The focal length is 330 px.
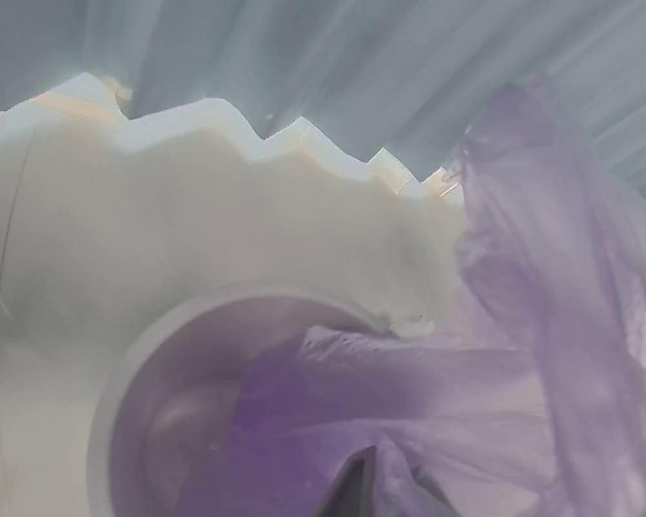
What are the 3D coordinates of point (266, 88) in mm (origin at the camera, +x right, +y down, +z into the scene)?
(-98, -279, 527)

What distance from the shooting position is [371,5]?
471 mm

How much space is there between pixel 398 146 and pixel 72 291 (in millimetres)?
674

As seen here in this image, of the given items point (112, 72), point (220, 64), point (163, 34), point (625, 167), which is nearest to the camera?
point (163, 34)

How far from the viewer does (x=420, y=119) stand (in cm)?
68.1

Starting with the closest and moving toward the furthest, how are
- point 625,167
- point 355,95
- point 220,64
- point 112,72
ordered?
point 112,72 < point 220,64 < point 355,95 < point 625,167

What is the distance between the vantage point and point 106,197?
435mm

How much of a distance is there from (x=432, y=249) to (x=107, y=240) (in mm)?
622

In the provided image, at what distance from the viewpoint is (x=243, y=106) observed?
1.888 feet

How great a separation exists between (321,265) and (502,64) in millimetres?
518

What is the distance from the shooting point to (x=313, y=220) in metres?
0.601

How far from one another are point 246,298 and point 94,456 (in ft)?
0.394

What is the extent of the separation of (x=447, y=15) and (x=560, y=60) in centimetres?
24.7

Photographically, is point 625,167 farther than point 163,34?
Yes

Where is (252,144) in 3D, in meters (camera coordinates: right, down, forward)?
(-0.135, -0.213, 0.620)

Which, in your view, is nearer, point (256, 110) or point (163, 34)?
point (163, 34)

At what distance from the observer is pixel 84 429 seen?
0.983 feet

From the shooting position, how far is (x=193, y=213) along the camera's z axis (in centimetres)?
49.1

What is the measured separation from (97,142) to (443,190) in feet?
2.639

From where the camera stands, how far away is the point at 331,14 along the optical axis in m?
0.395

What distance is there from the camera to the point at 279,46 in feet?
1.545

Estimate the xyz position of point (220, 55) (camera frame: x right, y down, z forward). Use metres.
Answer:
(-0.172, -0.325, 0.494)

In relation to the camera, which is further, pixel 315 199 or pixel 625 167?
pixel 625 167
